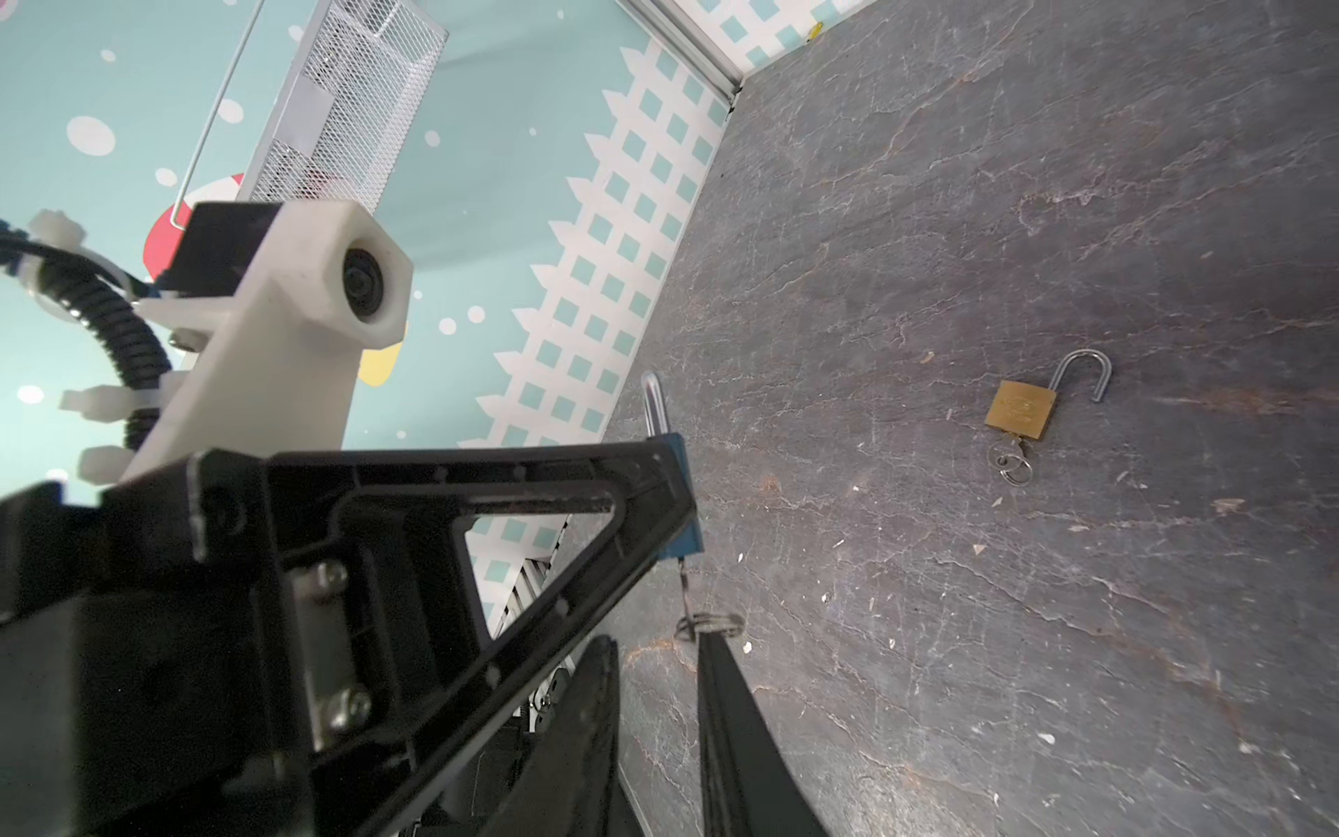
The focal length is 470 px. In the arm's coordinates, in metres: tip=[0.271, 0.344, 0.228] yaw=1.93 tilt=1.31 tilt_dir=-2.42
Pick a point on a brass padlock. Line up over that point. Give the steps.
Brass padlock: pixel (1020, 408)
Where the gripper would land: (652, 668)
Offset right in the image: about 0.048 m
Offset up in the image: about 0.125 m
Image right, in the arm's axes = (cos(yaw), sin(yaw)) = (cos(1.93), sin(1.93)) = (-0.352, 0.936)
Image up, in the arm's axes = (-sin(yaw), cos(yaw)) = (-0.936, -0.352)
Move = offset right * image right + offset up * image up = 0.048 * (-0.352, 0.936) + 0.125 * (-0.936, -0.352) = (-0.134, 0.001) m
Target = tip + move = (0.271, 0.344) + (-0.134, 0.001) = (0.137, 0.345) m
Distance to move = sqrt((-0.134)^2 + 0.001^2) = 0.134 m
Lined up before the move (within 0.02 m)? 0.134 >= 0.02, so no
